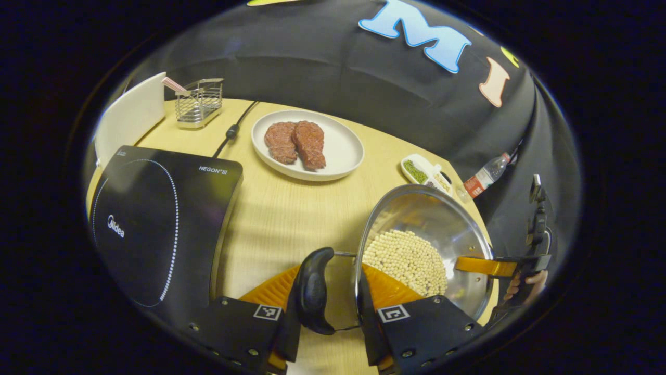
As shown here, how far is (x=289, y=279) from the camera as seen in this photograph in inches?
4.50

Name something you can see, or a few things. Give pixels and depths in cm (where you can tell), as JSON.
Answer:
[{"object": "white board", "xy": [130, 122]}, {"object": "white plate", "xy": [343, 151], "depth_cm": 33.9}, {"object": "black induction cooktop", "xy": [156, 219]}, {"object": "steel pot", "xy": [432, 216], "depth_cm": 25.3}, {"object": "power cable", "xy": [234, 130]}, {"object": "wire rack", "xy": [197, 101]}]

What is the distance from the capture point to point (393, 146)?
0.47 m

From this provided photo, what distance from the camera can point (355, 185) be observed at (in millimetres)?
298

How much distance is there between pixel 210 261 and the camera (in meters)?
0.10

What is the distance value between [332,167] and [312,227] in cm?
13.3

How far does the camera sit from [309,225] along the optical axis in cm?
21.8

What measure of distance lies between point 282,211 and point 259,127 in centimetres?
19.8

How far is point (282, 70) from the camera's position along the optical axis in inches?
12.87

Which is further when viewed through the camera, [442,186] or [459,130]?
[459,130]

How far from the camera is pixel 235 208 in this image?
0.635 feet

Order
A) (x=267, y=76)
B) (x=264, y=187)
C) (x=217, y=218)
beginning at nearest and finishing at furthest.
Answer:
(x=217, y=218) → (x=264, y=187) → (x=267, y=76)

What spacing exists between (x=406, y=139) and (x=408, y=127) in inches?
2.42

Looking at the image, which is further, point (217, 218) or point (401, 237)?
point (401, 237)

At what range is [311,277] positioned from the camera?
4.20 inches

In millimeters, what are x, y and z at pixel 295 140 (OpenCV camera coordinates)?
(-67, -104, 280)

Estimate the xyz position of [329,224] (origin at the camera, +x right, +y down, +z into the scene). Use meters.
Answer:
(-0.005, 0.052, 0.230)

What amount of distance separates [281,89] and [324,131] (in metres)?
0.22
